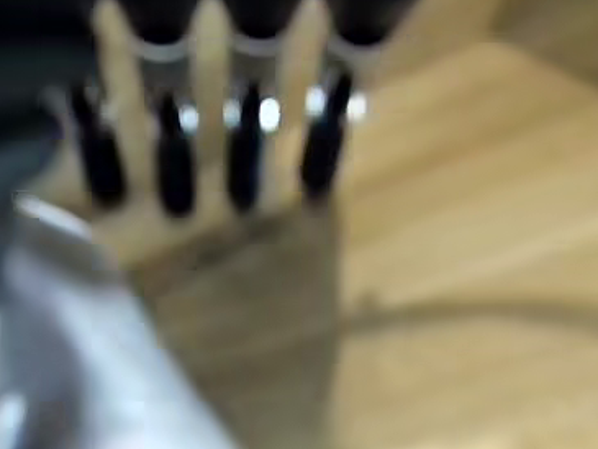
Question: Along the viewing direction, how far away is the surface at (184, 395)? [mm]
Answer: roughly 129mm

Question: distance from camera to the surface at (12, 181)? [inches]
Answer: roughly 2.9in

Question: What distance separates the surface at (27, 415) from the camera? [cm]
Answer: roughly 11.4cm

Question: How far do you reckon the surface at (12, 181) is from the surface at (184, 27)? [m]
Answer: roughly 0.043m

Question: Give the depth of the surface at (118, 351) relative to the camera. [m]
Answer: roughly 0.126m

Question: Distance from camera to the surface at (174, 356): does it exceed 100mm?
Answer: yes

